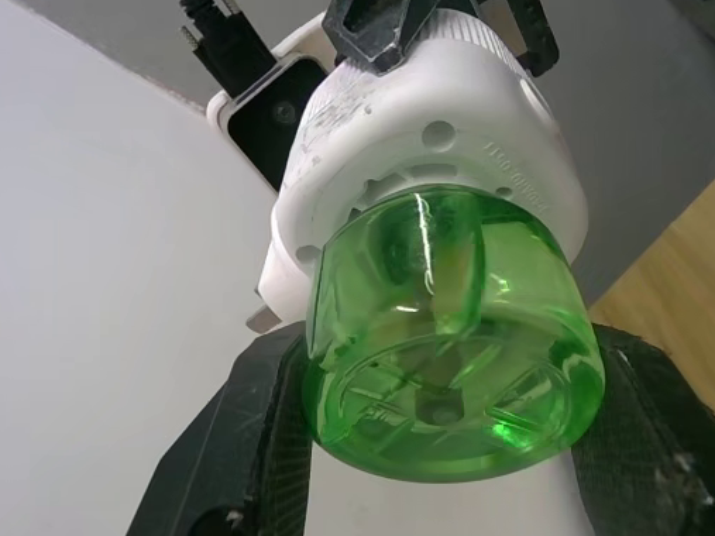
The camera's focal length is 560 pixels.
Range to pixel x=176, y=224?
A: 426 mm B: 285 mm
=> A
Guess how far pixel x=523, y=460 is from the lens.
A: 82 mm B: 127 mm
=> A
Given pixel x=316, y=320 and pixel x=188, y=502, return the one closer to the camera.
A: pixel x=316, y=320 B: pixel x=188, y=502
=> B
